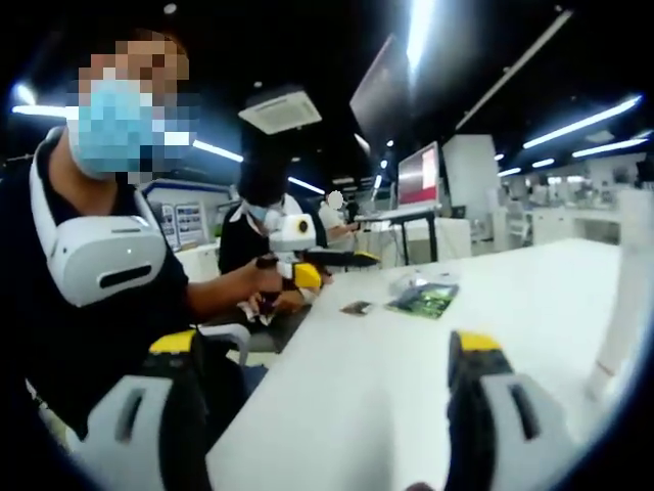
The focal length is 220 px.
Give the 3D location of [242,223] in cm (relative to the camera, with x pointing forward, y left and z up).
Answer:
(90.6, 37.1, 8.4)

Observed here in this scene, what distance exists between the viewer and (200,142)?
116.75 inches

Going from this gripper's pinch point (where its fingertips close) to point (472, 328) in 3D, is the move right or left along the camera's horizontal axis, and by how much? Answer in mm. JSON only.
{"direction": "right", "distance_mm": 212}

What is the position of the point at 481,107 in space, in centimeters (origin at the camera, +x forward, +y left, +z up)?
(265.3, -296.6, 255.9)

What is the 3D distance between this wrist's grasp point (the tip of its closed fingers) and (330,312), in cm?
30.4

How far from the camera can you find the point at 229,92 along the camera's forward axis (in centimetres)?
192.9

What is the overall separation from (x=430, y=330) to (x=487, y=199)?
14.238 feet

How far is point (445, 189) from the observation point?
481.3 centimetres

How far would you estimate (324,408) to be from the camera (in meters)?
0.171

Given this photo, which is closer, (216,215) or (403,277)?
(403,277)

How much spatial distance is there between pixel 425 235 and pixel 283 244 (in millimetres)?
1956

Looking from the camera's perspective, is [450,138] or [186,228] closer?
[450,138]

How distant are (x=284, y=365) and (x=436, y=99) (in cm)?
398.5

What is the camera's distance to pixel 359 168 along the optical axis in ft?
17.861

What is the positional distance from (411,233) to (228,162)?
443.2cm

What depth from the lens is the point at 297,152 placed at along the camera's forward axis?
185.88 inches

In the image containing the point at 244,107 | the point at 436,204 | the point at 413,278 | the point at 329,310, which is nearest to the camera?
the point at 329,310

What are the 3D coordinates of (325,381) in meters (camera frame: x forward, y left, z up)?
(0.217, 0.001, -0.165)

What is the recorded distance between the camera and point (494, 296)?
32.4cm

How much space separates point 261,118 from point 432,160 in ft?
8.977

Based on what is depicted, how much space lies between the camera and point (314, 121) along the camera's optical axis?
9.942ft

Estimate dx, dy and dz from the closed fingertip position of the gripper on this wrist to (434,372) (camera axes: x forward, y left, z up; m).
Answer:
(0.064, -0.115, -0.096)

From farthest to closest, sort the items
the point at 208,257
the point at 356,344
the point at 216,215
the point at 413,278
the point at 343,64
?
the point at 216,215
the point at 208,257
the point at 343,64
the point at 413,278
the point at 356,344

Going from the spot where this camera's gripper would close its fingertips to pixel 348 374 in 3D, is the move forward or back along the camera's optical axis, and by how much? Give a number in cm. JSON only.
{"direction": "forward", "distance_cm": 9.6}

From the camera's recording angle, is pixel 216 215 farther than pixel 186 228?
Yes

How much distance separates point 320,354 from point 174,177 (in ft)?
19.152

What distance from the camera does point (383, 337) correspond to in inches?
11.69
